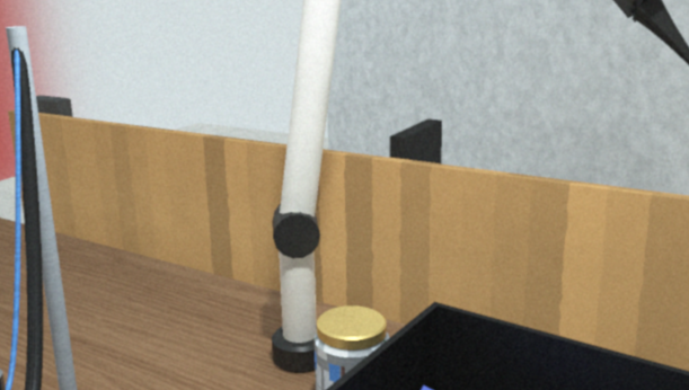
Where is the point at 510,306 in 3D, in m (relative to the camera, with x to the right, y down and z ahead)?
(0.253, 0.170, 1.135)

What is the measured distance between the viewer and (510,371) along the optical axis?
0.749m

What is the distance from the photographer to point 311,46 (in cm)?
77.0

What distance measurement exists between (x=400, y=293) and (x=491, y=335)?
485 millimetres

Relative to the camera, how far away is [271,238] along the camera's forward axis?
1346 mm

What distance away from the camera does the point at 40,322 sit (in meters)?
0.590

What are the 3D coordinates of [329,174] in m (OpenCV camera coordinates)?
(-0.025, -0.036, 1.238)

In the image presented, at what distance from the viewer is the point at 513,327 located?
0.733 m

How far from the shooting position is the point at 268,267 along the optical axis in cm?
137.0

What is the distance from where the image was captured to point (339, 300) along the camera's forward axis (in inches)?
51.31

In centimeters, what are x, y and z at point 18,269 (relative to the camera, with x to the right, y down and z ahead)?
(-25.5, 5.9, 55.3)

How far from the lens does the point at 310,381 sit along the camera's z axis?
0.858 m

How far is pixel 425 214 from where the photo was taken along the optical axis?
116.5cm

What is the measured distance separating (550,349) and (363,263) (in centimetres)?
56.3
